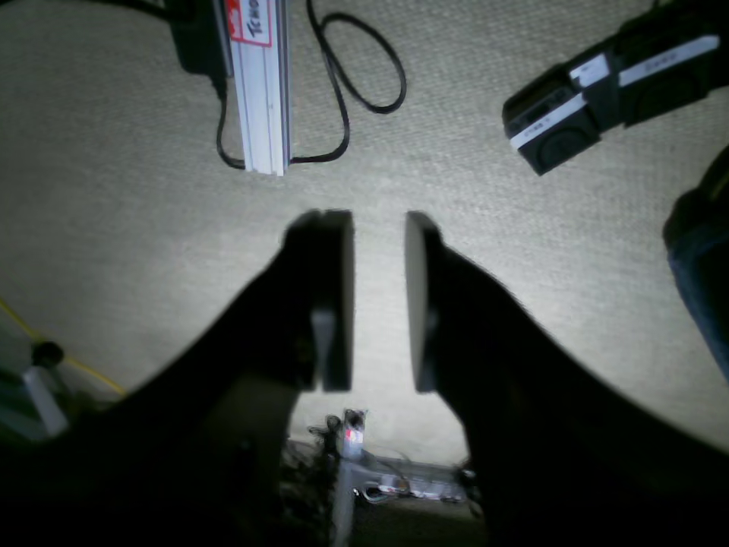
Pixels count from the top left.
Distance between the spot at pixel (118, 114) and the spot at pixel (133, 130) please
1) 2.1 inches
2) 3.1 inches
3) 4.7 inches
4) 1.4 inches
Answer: 4
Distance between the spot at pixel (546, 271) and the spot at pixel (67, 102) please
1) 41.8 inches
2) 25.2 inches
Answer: 1
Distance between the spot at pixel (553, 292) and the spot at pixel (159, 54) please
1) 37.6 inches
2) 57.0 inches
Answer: 1
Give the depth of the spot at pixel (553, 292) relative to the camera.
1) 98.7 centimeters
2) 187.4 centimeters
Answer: 1
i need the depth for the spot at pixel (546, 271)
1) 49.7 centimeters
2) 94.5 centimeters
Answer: 2
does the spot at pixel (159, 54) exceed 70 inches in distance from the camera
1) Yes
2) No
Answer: 2
